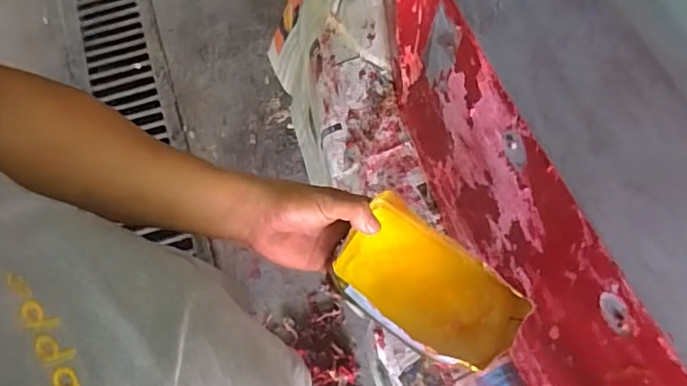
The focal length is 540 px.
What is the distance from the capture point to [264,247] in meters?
0.504

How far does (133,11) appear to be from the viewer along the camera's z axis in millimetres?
1802

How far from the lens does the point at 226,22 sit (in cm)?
183.6

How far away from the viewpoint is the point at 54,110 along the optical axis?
16.00 inches

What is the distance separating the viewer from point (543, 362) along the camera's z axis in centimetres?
59.4

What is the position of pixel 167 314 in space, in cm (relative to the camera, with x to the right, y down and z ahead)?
(-10.5, 7.2, 32.4)

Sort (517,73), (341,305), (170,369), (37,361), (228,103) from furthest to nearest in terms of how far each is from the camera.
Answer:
(228,103), (341,305), (517,73), (170,369), (37,361)

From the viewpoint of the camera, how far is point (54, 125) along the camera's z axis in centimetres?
40.6

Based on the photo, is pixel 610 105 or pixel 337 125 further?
pixel 337 125

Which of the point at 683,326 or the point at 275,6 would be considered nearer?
the point at 683,326

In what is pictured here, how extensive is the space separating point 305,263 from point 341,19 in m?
0.461

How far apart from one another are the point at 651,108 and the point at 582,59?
6.7 centimetres

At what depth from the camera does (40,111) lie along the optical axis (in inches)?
15.76

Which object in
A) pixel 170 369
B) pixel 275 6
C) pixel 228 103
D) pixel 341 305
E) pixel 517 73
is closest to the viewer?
pixel 170 369

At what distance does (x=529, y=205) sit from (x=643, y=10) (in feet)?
0.897

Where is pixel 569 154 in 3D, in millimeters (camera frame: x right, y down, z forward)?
(178, -30, 421)

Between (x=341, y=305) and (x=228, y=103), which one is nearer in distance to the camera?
(x=341, y=305)

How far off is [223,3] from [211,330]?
1.704 meters

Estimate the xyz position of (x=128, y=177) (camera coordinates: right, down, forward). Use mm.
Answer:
(-173, -13, 444)

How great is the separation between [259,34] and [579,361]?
151.5 cm

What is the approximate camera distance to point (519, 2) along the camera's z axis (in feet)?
1.438

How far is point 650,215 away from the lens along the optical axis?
0.358 metres

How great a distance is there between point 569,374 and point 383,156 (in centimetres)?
39.0
